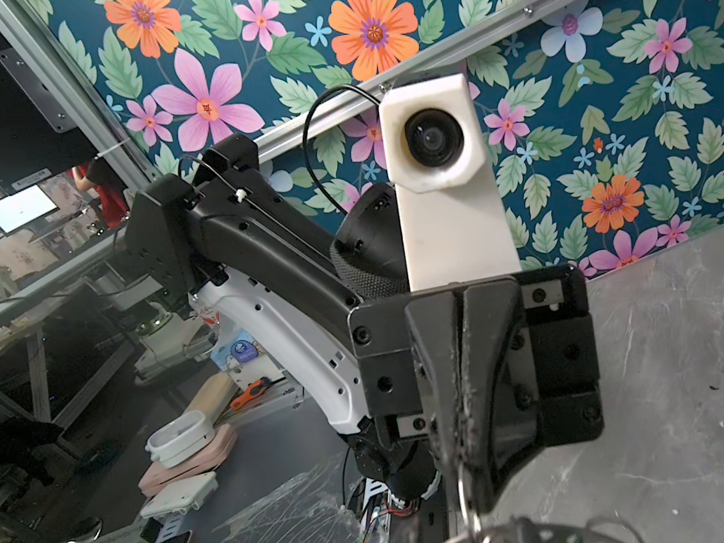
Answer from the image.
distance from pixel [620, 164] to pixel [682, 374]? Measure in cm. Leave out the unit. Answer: 34.2
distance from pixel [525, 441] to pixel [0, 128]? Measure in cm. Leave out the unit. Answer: 87.5
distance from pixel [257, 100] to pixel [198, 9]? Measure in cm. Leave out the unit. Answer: 11.4
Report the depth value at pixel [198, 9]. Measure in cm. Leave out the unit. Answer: 63.3
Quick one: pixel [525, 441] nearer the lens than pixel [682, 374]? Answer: Yes
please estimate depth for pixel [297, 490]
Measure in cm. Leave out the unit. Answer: 64.6
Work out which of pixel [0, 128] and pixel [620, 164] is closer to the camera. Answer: pixel [620, 164]
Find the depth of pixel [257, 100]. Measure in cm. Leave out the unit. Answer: 67.1
